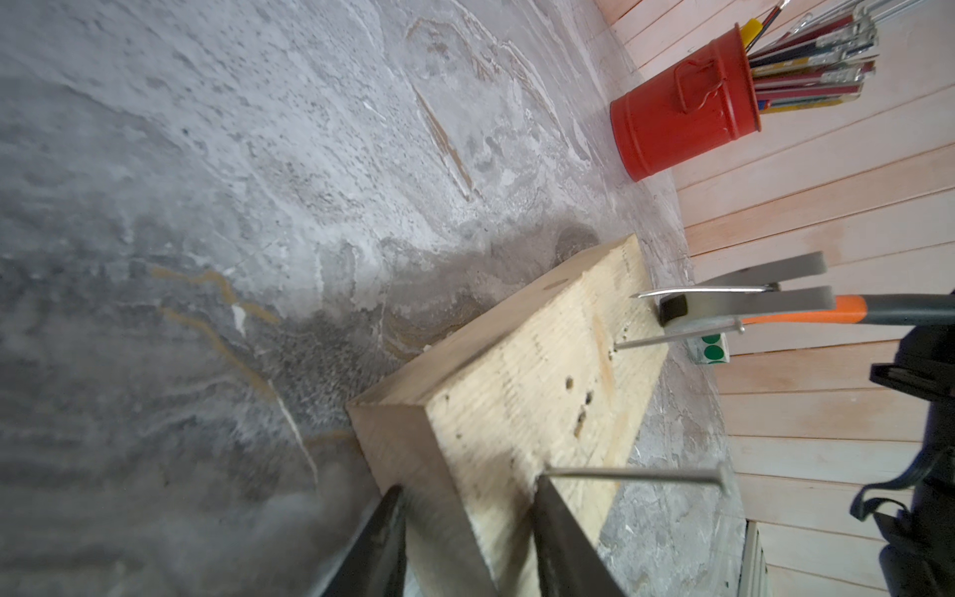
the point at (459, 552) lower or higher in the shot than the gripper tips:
lower
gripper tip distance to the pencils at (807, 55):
38.6 cm
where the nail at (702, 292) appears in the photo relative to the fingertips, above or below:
above
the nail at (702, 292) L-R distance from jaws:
right by 14.9 cm
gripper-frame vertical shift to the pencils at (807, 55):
up by 13.3 cm
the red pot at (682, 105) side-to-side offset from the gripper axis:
right by 20.1 cm
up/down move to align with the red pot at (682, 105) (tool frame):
up by 10.3 cm
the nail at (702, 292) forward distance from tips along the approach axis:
13.1 cm
